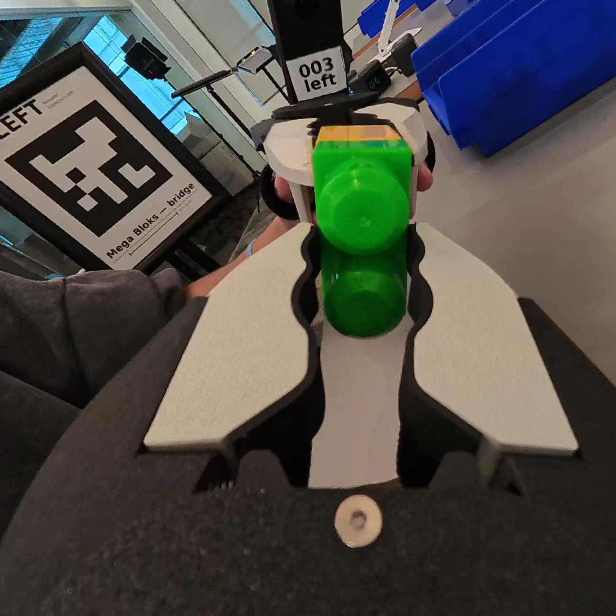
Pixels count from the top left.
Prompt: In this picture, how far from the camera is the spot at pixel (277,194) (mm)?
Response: about 273mm

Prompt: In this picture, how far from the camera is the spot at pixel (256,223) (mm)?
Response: about 4052mm

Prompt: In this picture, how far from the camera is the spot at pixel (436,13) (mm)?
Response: about 1010mm

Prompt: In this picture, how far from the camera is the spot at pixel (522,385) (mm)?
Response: about 69mm

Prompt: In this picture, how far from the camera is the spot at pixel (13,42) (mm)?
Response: about 3757mm

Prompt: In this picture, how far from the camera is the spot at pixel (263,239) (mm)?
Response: about 434mm

